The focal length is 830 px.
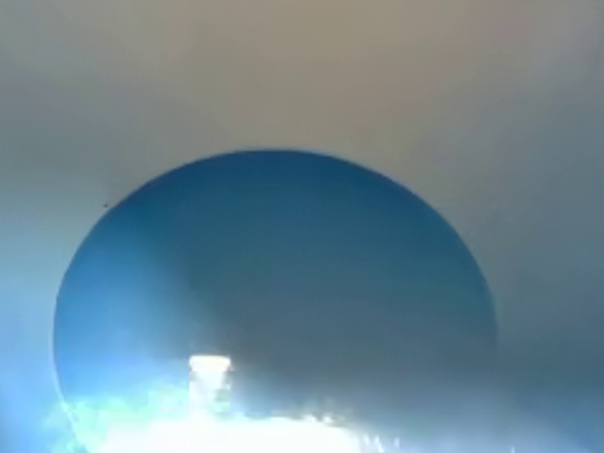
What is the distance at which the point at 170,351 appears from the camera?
0.080 m

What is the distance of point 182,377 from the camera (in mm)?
81

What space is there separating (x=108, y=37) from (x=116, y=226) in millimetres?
17

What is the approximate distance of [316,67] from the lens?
0.225 ft

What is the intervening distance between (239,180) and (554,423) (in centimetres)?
4.0

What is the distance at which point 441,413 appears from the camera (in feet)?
0.273

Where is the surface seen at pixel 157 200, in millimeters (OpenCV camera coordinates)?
(-13, -2, 74)

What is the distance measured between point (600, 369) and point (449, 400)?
0.58 inches

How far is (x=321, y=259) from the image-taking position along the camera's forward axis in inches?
3.00

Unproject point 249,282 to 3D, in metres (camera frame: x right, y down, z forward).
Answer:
(-0.005, 0.005, 0.077)

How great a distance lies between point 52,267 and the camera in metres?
0.077

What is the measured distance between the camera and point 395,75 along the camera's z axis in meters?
0.069

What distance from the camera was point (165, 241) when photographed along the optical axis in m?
0.075

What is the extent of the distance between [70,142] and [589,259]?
4.8 centimetres

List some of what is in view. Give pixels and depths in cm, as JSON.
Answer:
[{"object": "phone", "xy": [285, 203], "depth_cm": 7.4}]
